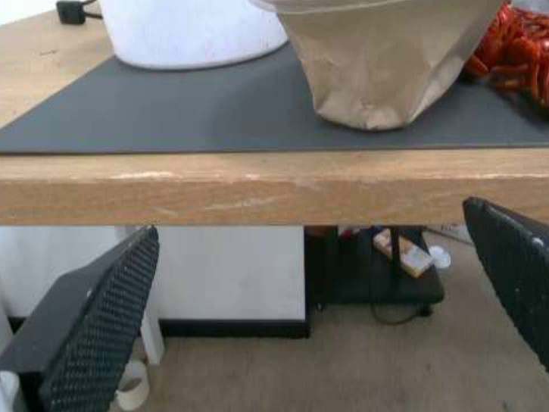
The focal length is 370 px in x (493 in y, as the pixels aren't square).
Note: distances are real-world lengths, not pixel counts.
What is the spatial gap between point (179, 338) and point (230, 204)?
1041 mm

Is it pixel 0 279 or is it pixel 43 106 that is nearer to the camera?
pixel 43 106

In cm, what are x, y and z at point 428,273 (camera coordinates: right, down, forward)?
(51.0, 16.6, 122.3)

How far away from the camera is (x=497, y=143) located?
0.194 m

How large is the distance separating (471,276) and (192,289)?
955 mm

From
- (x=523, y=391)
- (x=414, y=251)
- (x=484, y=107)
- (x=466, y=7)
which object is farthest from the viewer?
(x=414, y=251)

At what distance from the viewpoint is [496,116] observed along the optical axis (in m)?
0.218

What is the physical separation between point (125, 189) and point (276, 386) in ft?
2.996

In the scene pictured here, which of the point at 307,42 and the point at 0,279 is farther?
the point at 0,279

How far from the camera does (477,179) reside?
175mm

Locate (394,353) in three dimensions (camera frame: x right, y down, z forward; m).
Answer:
(0.347, 0.320, 1.074)

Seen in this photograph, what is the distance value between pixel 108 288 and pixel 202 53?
10.01 inches

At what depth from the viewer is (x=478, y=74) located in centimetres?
25.6

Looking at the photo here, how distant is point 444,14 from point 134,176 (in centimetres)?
15.9

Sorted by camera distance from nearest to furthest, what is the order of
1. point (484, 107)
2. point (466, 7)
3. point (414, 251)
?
point (466, 7) → point (484, 107) → point (414, 251)

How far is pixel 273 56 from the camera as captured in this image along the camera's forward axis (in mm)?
345

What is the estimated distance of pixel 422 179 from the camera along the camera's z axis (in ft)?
0.578

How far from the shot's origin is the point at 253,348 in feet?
3.641

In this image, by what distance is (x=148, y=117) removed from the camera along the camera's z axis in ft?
0.794

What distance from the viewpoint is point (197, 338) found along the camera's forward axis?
1.143 meters

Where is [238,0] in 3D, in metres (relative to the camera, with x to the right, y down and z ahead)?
(-0.030, -0.130, 0.306)

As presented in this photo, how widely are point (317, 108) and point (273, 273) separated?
2.817 ft

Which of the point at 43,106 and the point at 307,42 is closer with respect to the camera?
the point at 307,42
